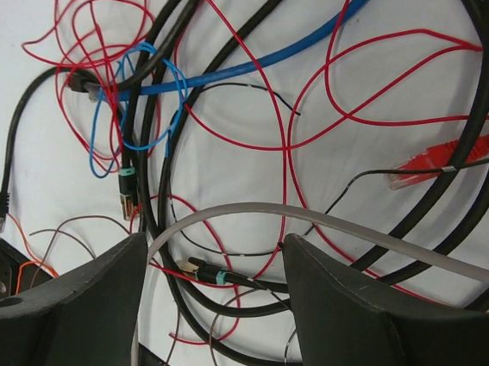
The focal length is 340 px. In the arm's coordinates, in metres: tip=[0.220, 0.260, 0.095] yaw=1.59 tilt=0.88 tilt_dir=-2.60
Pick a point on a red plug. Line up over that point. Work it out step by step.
Red plug: pixel (435, 157)
Going straight down, the gripper lands at: (279, 211)
Gap right in the picture ≈ 0.083 m
Gap up in the picture ≈ 0.035 m
Picture right, in the arm's axes = (cos(yaw), sin(yaw)) = (cos(1.59), sin(1.59)) = (-0.019, 1.000)
Picture up, in the arm's axes = (-sin(yaw), cos(yaw)) = (-1.000, -0.019)
Move = gap right × picture right + gap up × picture up = 0.083 × (-0.019, 1.000) + 0.035 × (-1.000, -0.019) = (-0.037, 0.082) m
Goal = tip + move = (0.220, 0.260) + (-0.037, 0.082) = (0.183, 0.342) m
Distance to move = √((-0.037)² + 0.082²) = 0.090 m
Lined up before moving (within 0.02 m)? 0.090 ≥ 0.02, so no
